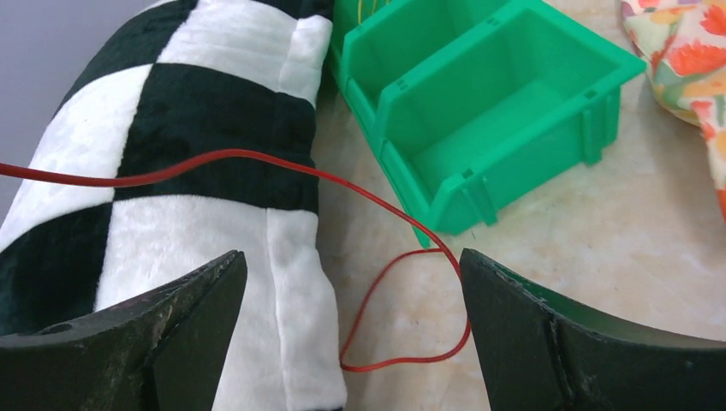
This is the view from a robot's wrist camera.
Which side of the orange-flowered cloth at x=676, y=27 would you tap to send it toward the middle of the picture, right or left?
=> right
If the camera pans steadily, which direction, right or left, makes the orange-flowered cloth at x=676, y=27 drop out of view soonest?
=> left
If the robot turns its camera a little to the right, does the green compartment bin at x=479, y=81 move toward the middle of the view?
=> yes
